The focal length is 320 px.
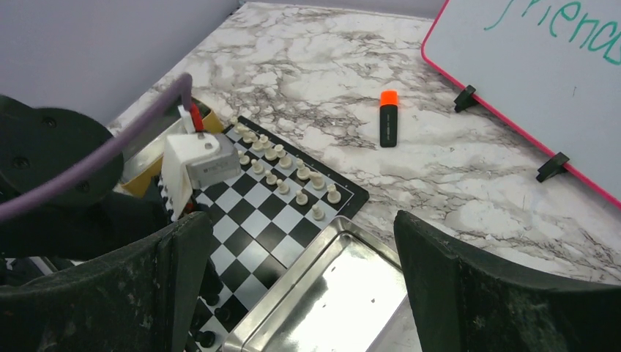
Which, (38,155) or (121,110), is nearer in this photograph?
(38,155)

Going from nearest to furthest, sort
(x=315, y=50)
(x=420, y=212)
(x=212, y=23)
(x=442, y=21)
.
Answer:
(x=420, y=212) < (x=442, y=21) < (x=315, y=50) < (x=212, y=23)

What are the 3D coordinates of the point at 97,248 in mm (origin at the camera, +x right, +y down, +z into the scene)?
(-154, 50, 225)

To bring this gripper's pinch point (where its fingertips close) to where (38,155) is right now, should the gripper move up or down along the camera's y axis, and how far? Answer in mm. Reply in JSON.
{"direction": "up", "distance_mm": 30}

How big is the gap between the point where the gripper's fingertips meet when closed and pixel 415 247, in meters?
0.054

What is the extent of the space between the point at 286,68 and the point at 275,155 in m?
0.241

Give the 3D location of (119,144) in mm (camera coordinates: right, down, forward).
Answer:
(-93, -16, 152)

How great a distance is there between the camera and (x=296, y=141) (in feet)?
1.696

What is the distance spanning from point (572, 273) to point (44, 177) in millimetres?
445

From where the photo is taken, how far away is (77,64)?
638mm

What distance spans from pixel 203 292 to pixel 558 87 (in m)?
0.458

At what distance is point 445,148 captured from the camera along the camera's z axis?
1.458ft

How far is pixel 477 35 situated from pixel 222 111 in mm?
442

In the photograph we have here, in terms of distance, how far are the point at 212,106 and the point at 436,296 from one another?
1.967ft

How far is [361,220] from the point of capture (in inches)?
16.26

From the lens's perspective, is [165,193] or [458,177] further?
[458,177]

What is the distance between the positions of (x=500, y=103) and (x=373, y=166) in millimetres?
187

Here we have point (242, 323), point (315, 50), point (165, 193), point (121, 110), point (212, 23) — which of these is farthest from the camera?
point (212, 23)

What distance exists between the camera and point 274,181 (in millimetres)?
454

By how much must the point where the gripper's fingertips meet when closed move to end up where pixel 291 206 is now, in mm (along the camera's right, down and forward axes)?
(-23, 19, 280)

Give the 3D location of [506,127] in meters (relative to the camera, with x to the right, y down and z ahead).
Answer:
(0.270, -0.069, 0.439)

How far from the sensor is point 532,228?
1.171ft

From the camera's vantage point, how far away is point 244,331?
0.342 metres

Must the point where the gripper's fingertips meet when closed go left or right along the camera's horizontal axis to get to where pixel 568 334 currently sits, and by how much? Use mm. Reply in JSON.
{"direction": "right", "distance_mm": 47}

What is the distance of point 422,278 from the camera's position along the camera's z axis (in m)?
0.112

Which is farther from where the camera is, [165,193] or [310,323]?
[310,323]

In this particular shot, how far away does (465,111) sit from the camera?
471mm
